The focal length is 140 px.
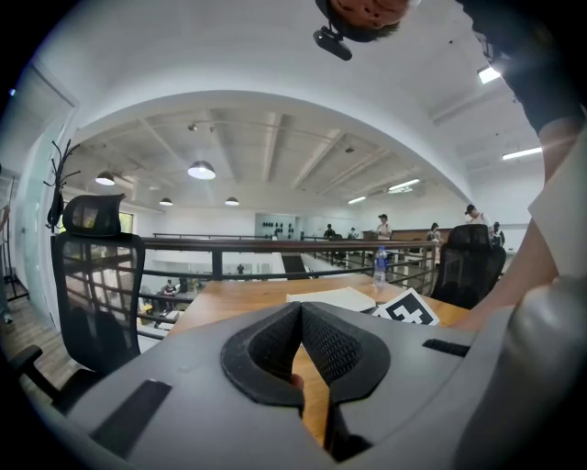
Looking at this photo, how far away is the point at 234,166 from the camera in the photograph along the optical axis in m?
4.669

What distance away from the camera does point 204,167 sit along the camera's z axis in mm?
2044

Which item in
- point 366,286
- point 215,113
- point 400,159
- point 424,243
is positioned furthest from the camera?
point 400,159

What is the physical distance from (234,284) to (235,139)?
4.149 metres

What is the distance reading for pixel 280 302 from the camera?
521 mm

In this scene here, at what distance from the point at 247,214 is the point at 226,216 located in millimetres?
919

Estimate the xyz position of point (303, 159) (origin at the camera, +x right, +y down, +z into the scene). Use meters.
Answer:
(0.210, -2.482, 4.333)

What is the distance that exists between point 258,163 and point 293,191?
1.949m

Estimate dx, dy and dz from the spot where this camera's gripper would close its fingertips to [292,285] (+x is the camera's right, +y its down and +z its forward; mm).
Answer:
(-33, 226, 599)

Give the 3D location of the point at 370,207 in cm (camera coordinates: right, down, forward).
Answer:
(344.1, -119.7, 605.6)

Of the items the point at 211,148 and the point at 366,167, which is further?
the point at 366,167

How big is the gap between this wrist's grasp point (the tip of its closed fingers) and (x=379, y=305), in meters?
0.549

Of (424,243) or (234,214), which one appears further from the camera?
(234,214)

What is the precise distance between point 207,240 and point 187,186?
6198 mm

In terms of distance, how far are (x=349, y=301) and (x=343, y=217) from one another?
6.266 metres

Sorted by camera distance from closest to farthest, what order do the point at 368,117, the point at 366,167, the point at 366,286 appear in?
the point at 366,286 → the point at 368,117 → the point at 366,167

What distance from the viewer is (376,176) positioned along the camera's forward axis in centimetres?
450.9

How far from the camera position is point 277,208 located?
5.884 metres

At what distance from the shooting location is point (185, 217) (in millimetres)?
5113

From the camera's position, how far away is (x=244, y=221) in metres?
5.759

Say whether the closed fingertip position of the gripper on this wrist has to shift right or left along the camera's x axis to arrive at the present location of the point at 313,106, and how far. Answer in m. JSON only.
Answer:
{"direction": "right", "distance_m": 0.132}

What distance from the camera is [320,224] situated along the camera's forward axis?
6.299 metres

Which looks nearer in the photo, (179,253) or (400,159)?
(400,159)

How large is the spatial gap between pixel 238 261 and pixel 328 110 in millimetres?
5784

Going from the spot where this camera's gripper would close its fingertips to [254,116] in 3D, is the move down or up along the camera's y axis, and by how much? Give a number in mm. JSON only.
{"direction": "up", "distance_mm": 2713}

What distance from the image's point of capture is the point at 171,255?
477.9 cm

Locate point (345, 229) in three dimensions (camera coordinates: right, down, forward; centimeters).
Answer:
(218.4, -15.3, 607.7)
